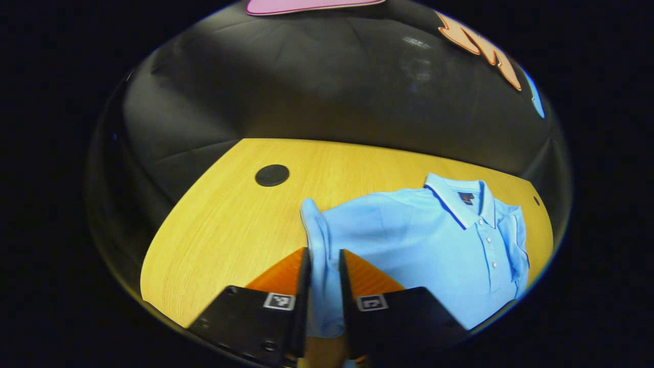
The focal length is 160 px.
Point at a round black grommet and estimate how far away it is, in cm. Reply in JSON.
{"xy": [272, 175], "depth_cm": 22.5}
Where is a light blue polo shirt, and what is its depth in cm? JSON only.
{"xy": [424, 240], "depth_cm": 14.6}
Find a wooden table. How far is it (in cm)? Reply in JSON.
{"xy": [225, 225], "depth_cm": 15.6}
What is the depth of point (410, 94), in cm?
20.5
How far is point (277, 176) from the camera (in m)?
0.224
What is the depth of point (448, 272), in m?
0.111
